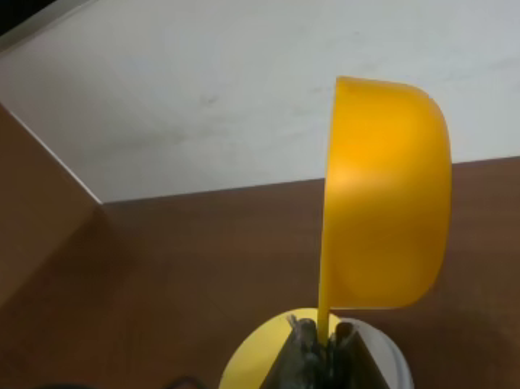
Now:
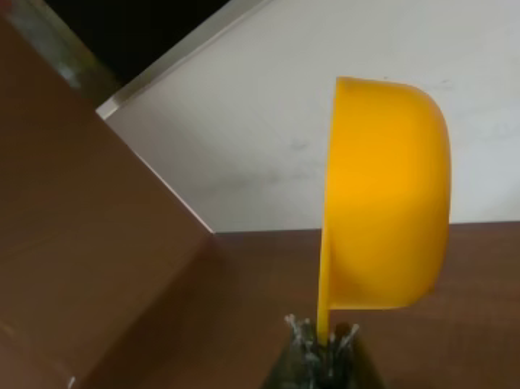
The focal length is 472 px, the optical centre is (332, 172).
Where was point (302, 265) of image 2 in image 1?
[207, 222]
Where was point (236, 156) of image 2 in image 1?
[137, 114]
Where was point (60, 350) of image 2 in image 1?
out of view
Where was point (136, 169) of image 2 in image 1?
[12, 132]
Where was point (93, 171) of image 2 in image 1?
out of view
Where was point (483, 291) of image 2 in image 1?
hidden
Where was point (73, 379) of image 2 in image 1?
out of view
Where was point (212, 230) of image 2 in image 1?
[100, 200]
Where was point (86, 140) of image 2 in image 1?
out of view
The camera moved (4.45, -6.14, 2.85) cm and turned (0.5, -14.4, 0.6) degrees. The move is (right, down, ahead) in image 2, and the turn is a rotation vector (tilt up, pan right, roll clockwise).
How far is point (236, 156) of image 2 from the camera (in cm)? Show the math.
Same point in image 1: (137, 114)
Lens distortion: small
Without the rotation = (137, 114) rotated by (-0.5, 14.4, -0.6) degrees = (265, 123)
Disparity in y = 123 - 156 = -33 px
Pixels from centre = 123 - 172 = -49 px
Depth = (focal length * move down - pixels from centre * move ahead) / disparity = (472 * (-6.14) - (-49) * 2.85) / (-33) = (-2898.08 - (-139.65)) / (-33) = -2758.43 / (-33) = 83.6 cm
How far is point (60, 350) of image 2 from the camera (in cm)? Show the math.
Same point in image 1: out of view, so can't triangulate
Estimated depth: about 90.6 cm
